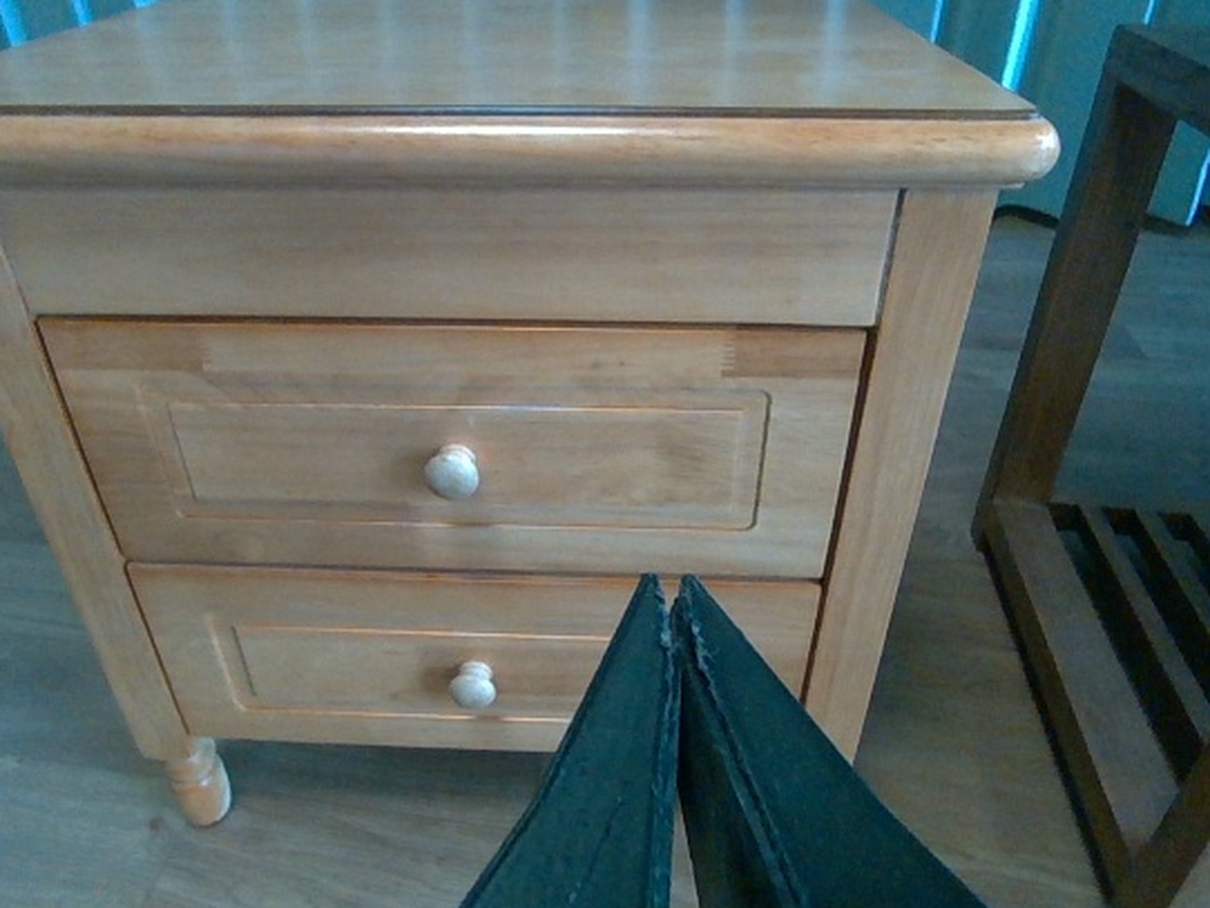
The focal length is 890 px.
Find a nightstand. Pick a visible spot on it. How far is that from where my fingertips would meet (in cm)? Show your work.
Where the fingertips would meet: pixel (644, 595), depth ≈ 10.0 cm
Nightstand: pixel (465, 297), depth ≈ 37.4 cm
Forward = object depth - fingertip depth = 37.4 - 10.0 = 27.4 cm
Right of the fingertips ≈ -5.4 cm
Down from the fingertips ≈ -6.4 cm
Straight-line distance = sqrt(forward^2 + right^2 + down^2) = sqrt(27.4^2 + (-5.4)^2 + (-6.4)^2) = 28.7 cm
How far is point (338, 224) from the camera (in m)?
0.357
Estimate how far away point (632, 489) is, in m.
0.426
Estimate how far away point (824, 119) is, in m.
0.323
